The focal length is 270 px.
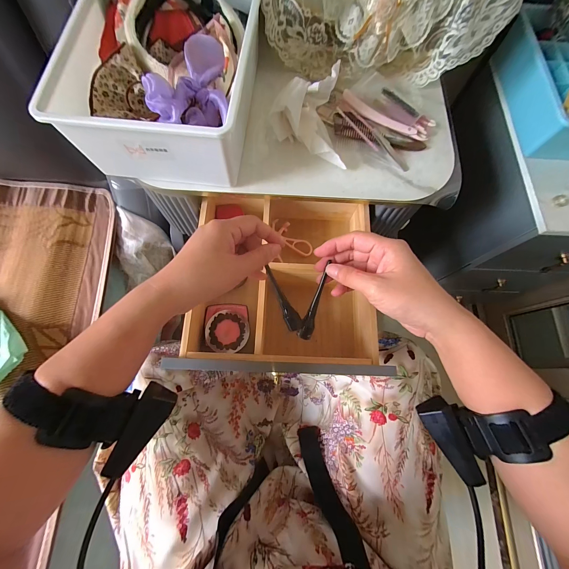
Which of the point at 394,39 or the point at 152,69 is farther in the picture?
the point at 394,39

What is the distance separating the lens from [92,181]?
0.515m

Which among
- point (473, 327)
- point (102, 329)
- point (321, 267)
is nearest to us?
point (102, 329)

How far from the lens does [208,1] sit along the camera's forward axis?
0.355 meters

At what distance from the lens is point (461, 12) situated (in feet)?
1.177

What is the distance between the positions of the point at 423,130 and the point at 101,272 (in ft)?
1.973

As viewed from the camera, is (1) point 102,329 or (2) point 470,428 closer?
(1) point 102,329

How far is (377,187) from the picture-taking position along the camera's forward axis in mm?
380

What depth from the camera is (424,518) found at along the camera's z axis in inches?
14.49

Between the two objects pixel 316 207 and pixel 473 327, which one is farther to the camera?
pixel 316 207

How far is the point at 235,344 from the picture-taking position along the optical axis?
390mm

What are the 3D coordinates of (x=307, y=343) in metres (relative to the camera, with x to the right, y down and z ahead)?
(0.037, 0.094, 0.426)

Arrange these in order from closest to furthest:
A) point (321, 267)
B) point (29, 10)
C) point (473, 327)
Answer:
point (473, 327) < point (321, 267) < point (29, 10)

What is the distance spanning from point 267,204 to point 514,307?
94.4 cm

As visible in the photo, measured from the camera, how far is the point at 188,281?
0.227 meters

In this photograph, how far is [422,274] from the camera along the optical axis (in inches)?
9.49

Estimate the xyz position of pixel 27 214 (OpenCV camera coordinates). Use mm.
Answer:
(-502, -137, 520)

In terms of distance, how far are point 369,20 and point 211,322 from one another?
490mm

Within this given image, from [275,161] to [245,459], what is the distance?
47.0cm

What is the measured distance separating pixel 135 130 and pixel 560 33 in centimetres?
77.6

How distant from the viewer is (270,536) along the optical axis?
329mm

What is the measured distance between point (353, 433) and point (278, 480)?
0.148 meters

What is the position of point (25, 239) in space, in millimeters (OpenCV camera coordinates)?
(-491, -85, 505)
